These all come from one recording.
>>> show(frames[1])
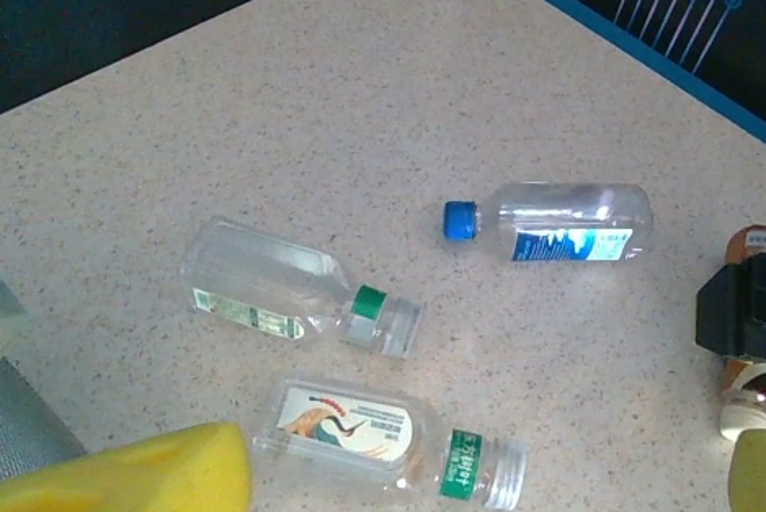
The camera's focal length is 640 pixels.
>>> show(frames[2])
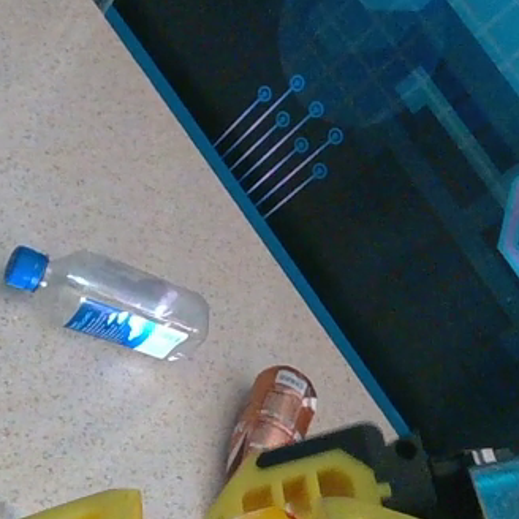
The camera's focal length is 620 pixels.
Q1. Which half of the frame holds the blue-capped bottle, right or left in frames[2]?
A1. left

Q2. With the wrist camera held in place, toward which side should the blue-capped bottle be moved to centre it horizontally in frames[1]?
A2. left

